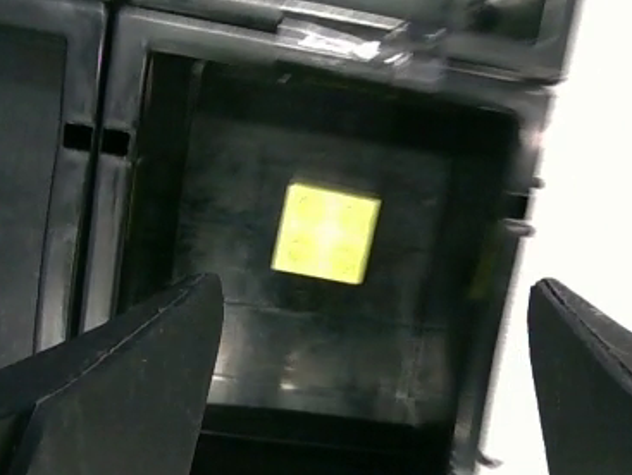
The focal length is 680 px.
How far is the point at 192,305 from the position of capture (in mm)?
132

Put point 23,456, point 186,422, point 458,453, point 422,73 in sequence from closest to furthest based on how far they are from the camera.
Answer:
point 23,456 < point 186,422 < point 422,73 < point 458,453

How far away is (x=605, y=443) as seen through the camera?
90 millimetres

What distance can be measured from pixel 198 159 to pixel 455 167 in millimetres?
96

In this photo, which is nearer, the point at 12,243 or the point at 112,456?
the point at 112,456

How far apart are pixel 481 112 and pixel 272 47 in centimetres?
5.9

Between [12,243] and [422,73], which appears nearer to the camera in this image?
[422,73]

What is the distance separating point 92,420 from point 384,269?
182mm

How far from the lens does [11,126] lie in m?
0.255

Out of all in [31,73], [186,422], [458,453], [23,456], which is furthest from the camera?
[31,73]

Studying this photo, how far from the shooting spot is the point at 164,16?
17.4cm

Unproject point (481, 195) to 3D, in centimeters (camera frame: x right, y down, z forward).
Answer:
(5.2, -1.3, 20.6)

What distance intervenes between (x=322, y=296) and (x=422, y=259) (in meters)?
0.042

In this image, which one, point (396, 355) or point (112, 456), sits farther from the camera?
point (396, 355)

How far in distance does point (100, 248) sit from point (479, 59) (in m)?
0.113

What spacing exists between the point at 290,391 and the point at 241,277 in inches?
1.98

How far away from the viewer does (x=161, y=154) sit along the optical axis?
8.40 inches

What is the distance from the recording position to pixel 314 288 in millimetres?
267

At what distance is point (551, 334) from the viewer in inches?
4.73

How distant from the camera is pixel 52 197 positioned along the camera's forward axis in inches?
7.19

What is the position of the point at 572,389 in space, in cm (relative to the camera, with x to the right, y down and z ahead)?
(4.2, 2.5, 10.7)

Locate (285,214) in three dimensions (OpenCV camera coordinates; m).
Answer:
(-0.010, -0.008, 0.241)

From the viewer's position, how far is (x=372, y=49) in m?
0.175
